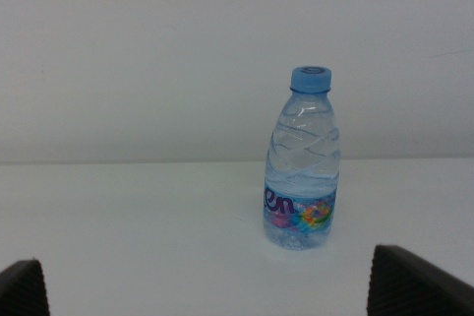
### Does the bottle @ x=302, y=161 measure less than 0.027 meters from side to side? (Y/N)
N

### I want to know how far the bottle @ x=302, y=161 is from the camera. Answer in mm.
I'd estimate 373 millimeters.

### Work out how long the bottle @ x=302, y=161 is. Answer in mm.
Approximately 163 millimeters.

